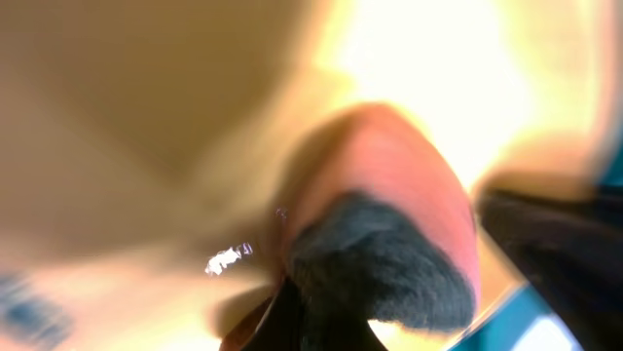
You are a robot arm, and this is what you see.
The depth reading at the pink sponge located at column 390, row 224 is 3.5 in.
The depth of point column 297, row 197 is 3.5 in.
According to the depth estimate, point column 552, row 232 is 3.0 in from the camera.
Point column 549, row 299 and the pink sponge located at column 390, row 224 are 1.7 in apart.
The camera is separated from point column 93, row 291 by 3.0 in.
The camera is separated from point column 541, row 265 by 3.2 in.
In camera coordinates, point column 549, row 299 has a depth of 3.2 in.
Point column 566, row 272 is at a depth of 3.1 in.
